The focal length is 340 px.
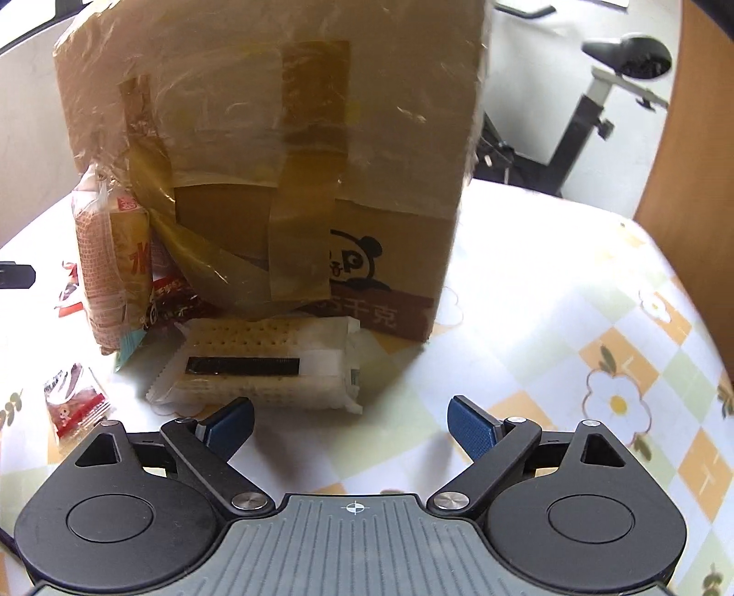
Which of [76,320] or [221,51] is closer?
[221,51]

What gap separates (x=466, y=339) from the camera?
21.0 cm

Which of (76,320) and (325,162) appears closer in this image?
(325,162)

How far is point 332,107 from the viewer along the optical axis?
0.398 ft

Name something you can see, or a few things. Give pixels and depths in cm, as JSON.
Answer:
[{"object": "taped box", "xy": [275, 151], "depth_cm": 14.3}, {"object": "orange pack", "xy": [110, 280], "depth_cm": 14.9}, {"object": "pale cracker pack", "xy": [266, 362], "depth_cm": 17.3}]

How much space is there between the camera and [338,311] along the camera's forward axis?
0.679ft

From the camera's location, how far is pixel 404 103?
113 mm

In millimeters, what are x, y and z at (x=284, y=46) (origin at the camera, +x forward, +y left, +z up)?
(105, 27, 113)

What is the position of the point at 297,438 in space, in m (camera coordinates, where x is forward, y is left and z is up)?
(0.164, 0.027, -0.059)

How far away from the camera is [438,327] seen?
0.22 metres

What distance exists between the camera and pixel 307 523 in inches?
2.15

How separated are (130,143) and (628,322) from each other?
392 mm

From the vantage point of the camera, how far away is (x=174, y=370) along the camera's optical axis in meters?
0.17

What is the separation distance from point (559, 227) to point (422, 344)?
249 millimetres

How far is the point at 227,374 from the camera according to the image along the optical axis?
0.17m

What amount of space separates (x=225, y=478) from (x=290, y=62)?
0.487ft

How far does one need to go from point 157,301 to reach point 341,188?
0.15 metres
